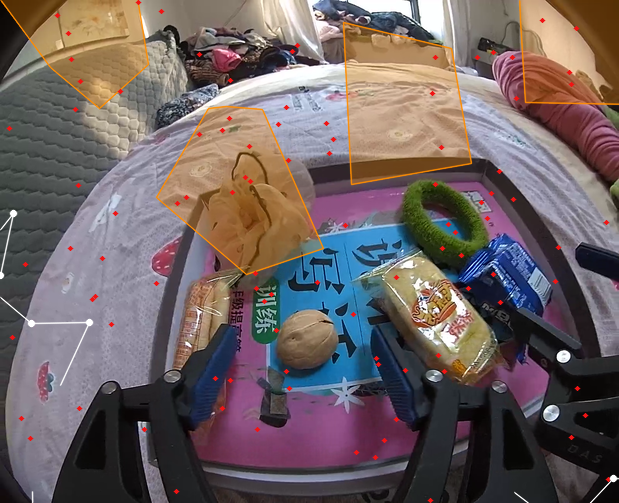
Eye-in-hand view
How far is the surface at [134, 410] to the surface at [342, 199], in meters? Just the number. 0.210
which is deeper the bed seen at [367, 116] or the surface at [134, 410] bed seen at [367, 116]
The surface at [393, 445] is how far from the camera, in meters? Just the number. 0.095
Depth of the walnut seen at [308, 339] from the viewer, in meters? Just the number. 0.119
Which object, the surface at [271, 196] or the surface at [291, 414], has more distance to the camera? surface at [271, 196]
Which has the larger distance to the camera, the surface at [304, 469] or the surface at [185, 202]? surface at [185, 202]
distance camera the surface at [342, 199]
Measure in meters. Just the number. 0.208
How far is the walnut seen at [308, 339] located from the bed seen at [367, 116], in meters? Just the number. 0.344
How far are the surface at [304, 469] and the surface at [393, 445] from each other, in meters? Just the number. 0.050
